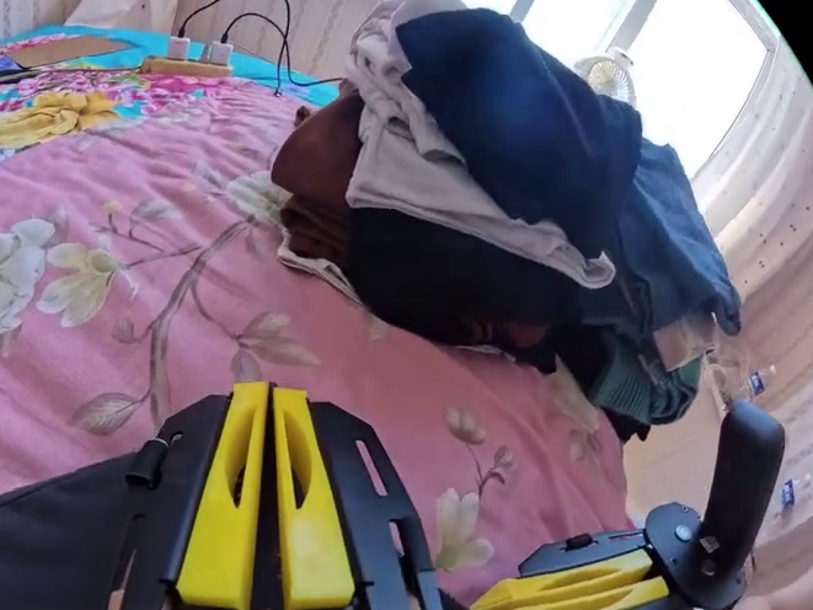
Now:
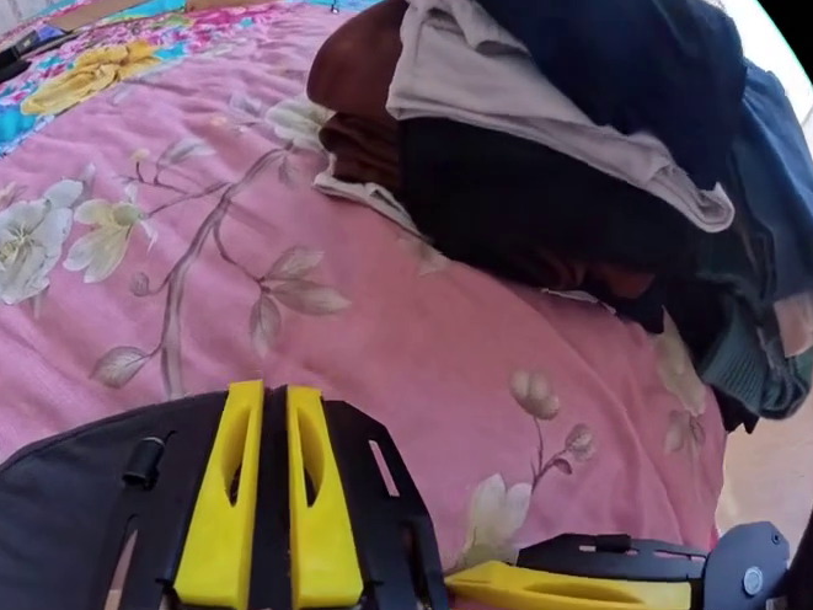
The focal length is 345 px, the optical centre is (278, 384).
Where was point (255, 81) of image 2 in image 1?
[215, 154]
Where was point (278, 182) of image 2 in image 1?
[246, 252]
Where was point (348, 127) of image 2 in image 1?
[306, 209]
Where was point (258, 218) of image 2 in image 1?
[232, 282]
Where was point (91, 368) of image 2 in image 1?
[72, 415]
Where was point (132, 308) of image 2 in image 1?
[116, 354]
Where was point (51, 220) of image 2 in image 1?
[20, 257]
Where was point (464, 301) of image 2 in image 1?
[404, 358]
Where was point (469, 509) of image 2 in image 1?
[436, 517]
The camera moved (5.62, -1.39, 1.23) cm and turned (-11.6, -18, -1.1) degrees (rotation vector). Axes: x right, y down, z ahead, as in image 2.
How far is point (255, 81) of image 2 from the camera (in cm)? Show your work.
Match in image 1: (215, 154)
Lens distortion: too large to triangulate
Depth by eye: about 27.7 cm
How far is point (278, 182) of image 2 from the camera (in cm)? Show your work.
Match in image 1: (246, 252)
Lens distortion: too large to triangulate
Depth by eye: about 22.3 cm
